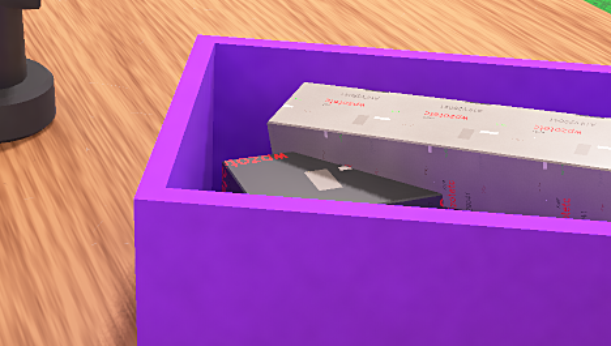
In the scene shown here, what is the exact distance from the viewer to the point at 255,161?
0.528 meters

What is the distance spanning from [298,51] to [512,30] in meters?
0.464

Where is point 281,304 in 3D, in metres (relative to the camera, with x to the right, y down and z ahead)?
(-0.011, 0.060, 0.450)

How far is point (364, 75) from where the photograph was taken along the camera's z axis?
59.8 centimetres

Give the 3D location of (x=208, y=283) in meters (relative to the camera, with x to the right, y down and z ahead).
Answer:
(-0.044, 0.050, 0.447)

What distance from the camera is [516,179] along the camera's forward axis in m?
0.484

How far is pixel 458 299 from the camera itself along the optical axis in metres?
0.445

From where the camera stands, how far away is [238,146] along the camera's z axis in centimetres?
62.5

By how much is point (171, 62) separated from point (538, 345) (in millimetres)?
506

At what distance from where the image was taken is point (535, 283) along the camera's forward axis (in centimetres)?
43.9

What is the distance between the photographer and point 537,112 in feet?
1.665

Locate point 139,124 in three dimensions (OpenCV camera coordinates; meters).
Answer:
(-0.127, -0.037, 0.761)

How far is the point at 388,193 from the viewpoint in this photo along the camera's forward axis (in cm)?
50.6

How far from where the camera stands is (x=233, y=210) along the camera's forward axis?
428mm
